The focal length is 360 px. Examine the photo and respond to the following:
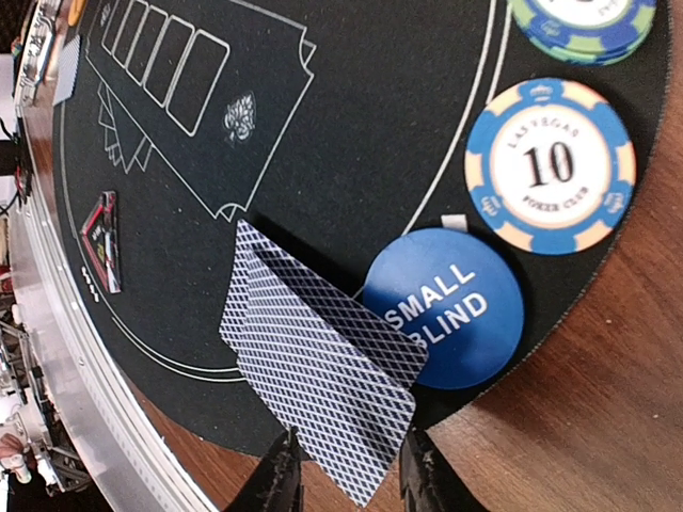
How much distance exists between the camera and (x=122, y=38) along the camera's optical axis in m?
0.187

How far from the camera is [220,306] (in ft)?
0.513

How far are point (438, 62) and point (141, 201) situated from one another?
174mm

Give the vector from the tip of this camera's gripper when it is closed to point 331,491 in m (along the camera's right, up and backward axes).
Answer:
(-0.009, -0.056, -0.052)

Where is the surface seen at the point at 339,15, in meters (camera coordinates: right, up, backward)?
(-0.002, 0.080, -0.104)

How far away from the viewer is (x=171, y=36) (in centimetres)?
15.5

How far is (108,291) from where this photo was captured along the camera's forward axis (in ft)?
0.768

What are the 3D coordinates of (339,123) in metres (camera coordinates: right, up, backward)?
(-0.002, 0.042, -0.111)

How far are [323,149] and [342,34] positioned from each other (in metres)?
0.040

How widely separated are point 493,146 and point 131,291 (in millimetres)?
224

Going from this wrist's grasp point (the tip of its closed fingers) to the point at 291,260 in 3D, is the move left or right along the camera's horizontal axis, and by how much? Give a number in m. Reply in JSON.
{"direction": "left", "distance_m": 0.020}

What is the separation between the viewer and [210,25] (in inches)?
5.42

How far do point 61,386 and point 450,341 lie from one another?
656 millimetres

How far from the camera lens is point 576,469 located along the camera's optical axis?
8.6 cm

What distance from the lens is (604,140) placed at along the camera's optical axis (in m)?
0.062

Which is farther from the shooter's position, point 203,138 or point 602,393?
point 203,138

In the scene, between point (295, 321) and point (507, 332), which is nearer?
point (507, 332)

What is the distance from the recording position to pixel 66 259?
305 millimetres

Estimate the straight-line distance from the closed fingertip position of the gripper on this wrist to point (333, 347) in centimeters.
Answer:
3.1

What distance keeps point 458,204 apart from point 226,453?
0.620 feet

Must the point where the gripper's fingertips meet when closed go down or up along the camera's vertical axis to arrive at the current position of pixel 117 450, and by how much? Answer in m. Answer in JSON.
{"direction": "down", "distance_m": 0.173}

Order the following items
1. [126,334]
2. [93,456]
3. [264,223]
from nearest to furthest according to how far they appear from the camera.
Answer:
[264,223] → [126,334] → [93,456]

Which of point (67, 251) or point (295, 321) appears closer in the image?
point (295, 321)

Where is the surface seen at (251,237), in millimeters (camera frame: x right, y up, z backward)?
(-35, 6, -132)

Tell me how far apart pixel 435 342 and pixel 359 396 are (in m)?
0.028

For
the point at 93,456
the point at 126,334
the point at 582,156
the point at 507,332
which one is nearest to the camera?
the point at 582,156

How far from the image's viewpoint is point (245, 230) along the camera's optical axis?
133 millimetres
